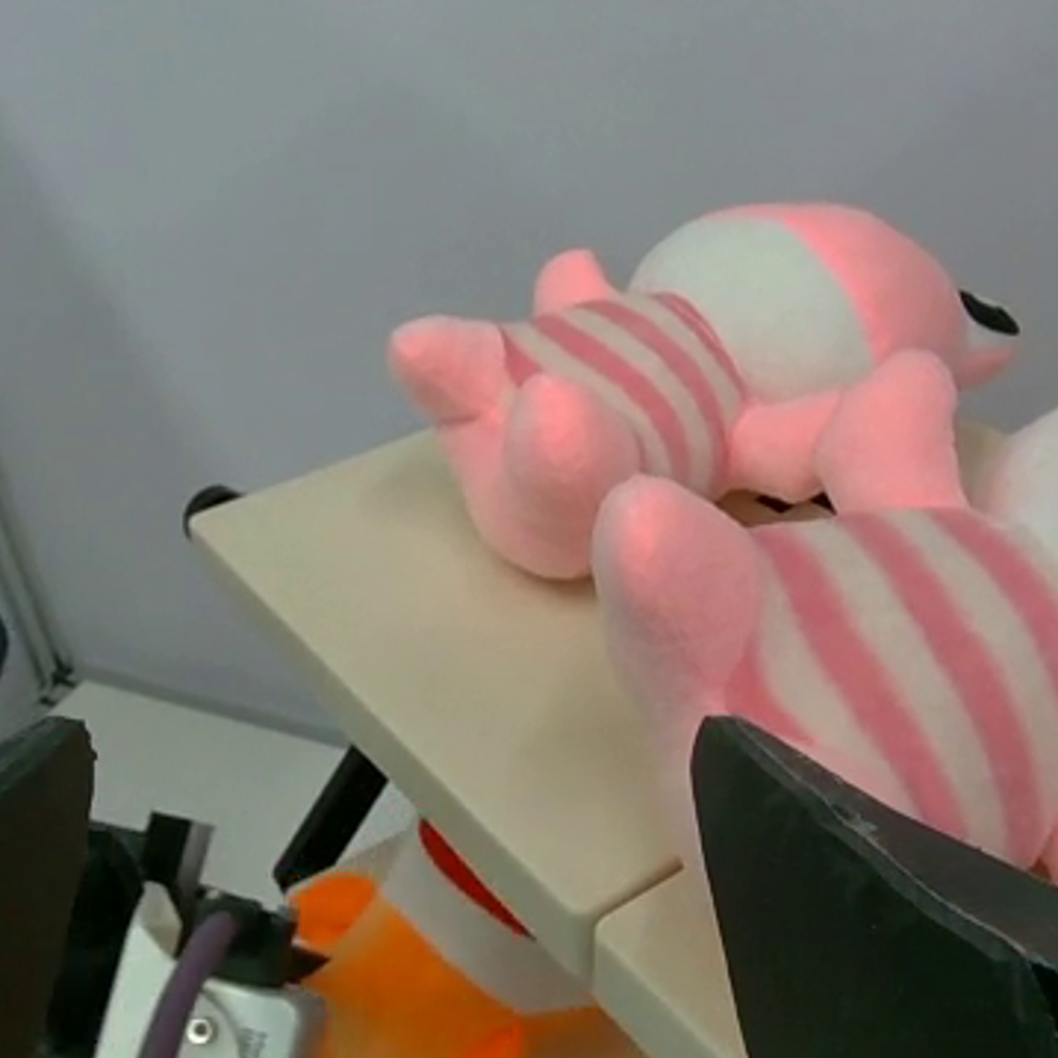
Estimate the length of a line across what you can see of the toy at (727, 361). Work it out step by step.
True size ~ 16.3 cm
Edges: (449, 458), (953, 283)
Size in the image = sqrt((953 - 449)**2 + (458 - 283)**2) = 534 px
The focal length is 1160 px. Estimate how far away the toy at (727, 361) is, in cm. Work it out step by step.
Depth = focal length * true size / size in the image = 1160 * 16.3 / 534 = 35.4 cm
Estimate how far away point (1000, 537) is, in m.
0.221
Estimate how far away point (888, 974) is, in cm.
9.0
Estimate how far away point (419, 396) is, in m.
0.354
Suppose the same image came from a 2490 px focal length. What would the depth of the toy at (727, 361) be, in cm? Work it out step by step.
Depth = focal length * true size / size in the image = 2490 * 16.3 / 534 = 76.0 cm
